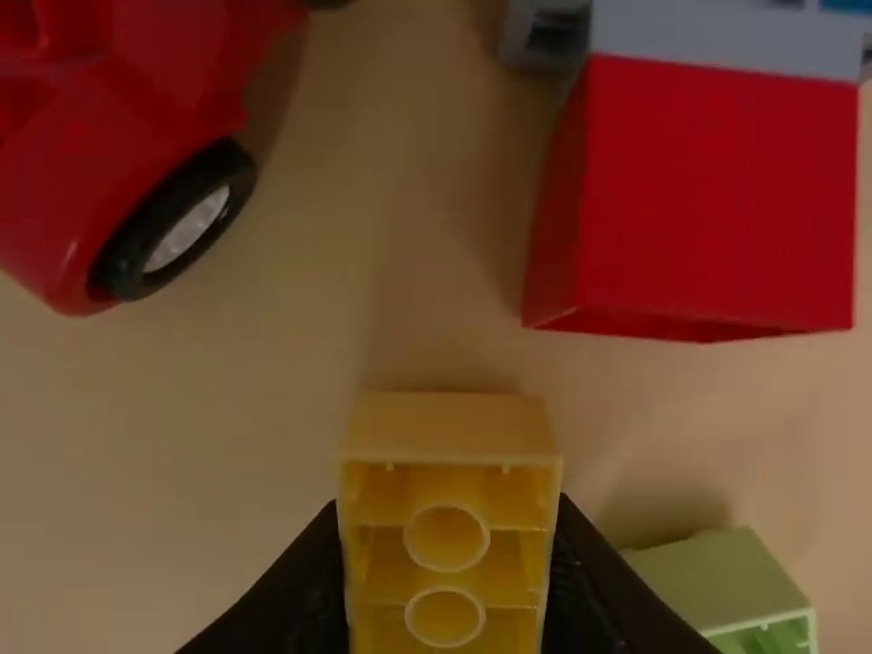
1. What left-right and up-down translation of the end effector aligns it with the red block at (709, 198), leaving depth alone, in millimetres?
Jog 29 millimeters right and 60 millimeters up.
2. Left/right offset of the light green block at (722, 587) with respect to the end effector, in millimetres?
Around 46 millimeters right.
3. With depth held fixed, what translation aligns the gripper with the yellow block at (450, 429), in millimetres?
Just 0 millimeters left and 24 millimeters up.
